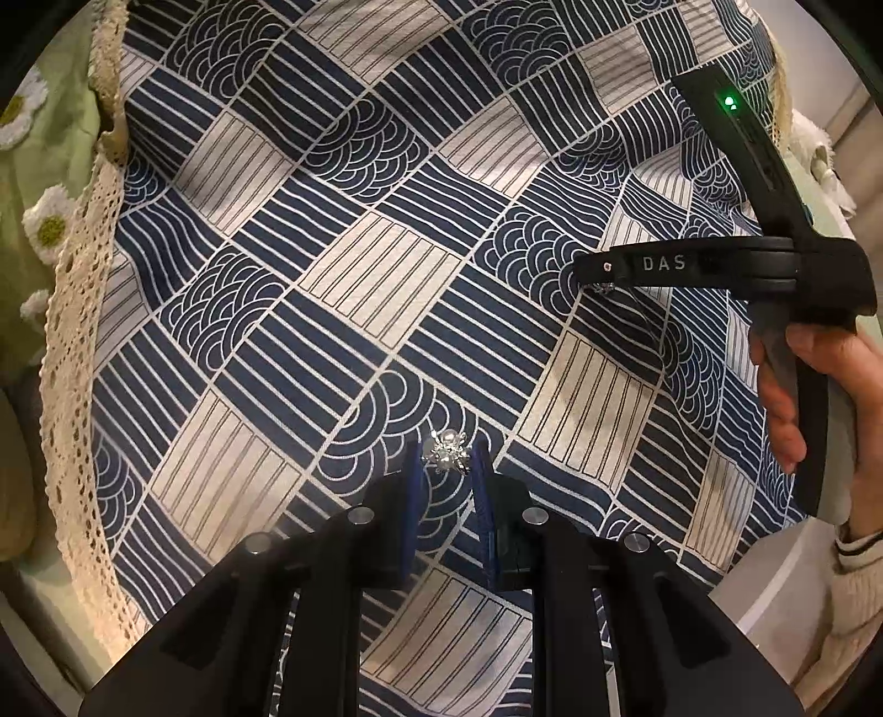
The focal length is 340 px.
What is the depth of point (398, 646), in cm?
12.1
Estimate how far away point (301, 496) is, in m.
0.141
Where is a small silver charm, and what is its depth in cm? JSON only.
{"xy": [446, 451], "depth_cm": 15.4}
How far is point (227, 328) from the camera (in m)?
0.164
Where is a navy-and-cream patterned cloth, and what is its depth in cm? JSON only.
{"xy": [366, 195], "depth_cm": 20.8}
